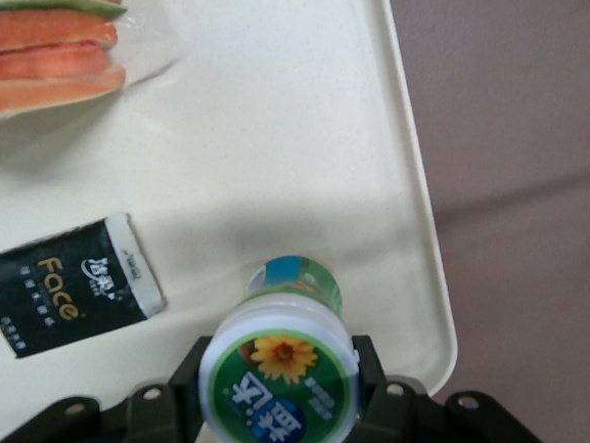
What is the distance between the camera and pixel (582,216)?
20.2 centimeters
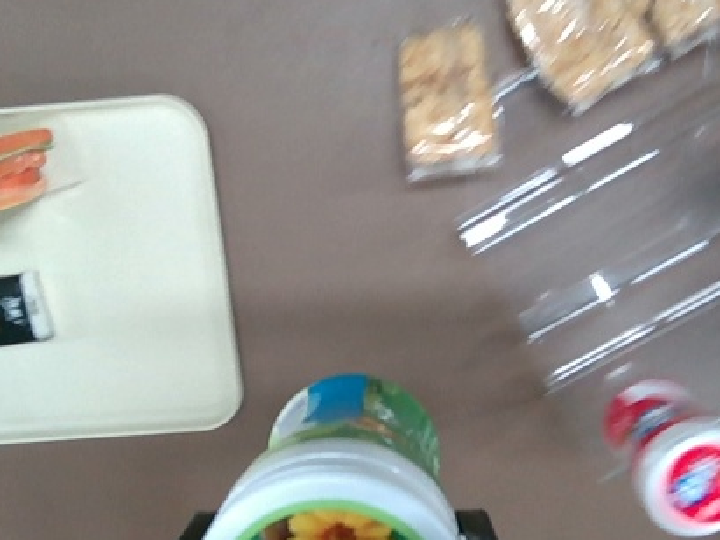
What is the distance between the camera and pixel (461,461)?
56.3 centimeters
